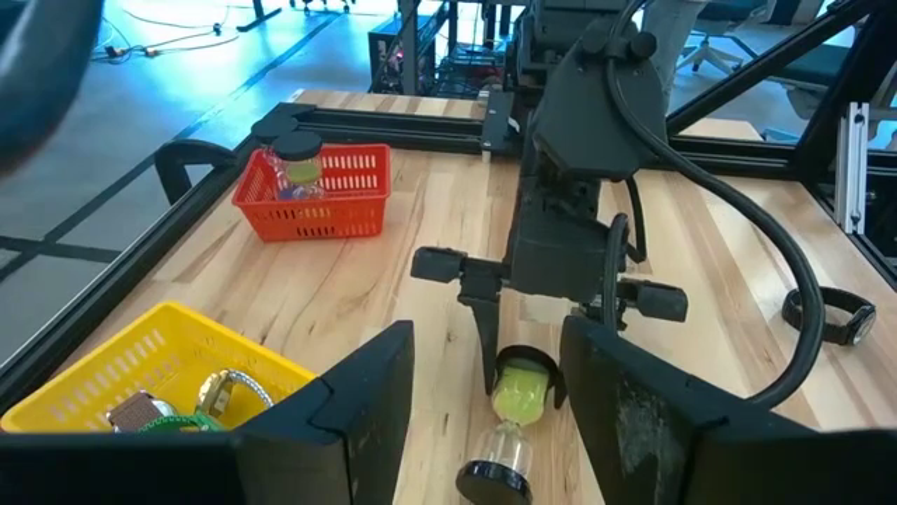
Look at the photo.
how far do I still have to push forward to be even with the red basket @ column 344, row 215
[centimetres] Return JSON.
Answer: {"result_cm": 34.9}
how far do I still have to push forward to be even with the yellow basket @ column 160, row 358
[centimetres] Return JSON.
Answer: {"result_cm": 19.2}
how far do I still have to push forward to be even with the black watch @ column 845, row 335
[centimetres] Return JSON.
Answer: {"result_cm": 23.1}
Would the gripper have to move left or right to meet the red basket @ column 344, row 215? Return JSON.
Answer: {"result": "left"}
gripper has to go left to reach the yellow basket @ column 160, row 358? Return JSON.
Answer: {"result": true}
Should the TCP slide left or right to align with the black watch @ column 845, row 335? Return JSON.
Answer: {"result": "right"}
